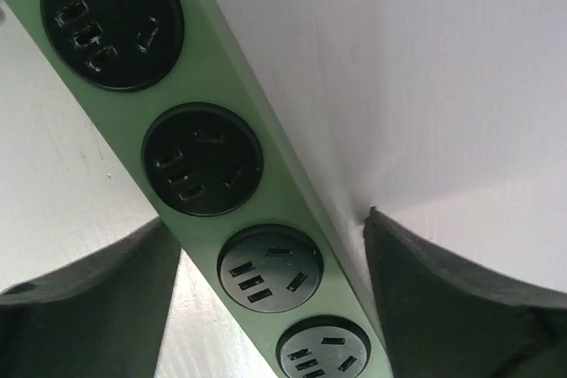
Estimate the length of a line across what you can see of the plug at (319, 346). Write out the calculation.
True size ≈ 3.3 cm
Edges: (277, 346), (369, 346)
Size in pixels = 369 - 277 = 92 px
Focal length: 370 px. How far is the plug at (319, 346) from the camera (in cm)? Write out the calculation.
Depth = focal length * true size / size in pixels = 370 * 3.3 / 92 = 13.3 cm
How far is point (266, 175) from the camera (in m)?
0.11
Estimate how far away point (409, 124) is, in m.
0.14
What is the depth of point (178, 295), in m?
0.17
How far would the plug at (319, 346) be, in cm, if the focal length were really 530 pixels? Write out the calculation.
Depth = focal length * true size / size in pixels = 530 * 3.3 / 92 = 19.0 cm
